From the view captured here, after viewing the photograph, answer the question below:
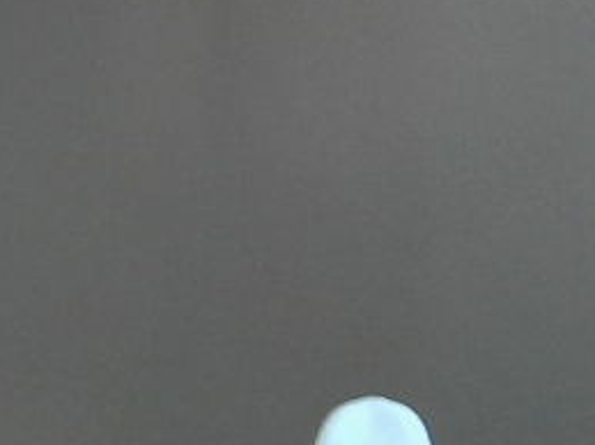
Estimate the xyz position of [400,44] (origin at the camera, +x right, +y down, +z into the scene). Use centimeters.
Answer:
(2.7, -4.6, 27.4)

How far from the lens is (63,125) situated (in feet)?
0.943

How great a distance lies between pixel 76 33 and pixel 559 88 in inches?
5.19

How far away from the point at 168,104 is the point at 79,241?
0.044 meters

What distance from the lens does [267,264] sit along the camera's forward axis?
0.267 m

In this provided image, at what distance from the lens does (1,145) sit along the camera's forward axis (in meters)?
0.290

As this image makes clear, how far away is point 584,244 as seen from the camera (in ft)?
0.832

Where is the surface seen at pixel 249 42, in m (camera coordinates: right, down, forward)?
(-0.013, -0.049, 0.283)

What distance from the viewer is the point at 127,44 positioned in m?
0.290

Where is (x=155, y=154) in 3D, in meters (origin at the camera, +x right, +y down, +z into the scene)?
(-0.038, -0.018, 0.280)

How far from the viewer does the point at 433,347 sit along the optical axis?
25.5 centimetres

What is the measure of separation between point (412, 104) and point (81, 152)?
89mm

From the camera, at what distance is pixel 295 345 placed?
26.1cm

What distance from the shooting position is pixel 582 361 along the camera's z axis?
0.248m

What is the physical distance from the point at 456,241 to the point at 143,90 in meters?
0.093

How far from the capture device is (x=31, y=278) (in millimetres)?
279

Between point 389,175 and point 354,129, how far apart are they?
0.015 m

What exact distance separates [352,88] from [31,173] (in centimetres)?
9.0
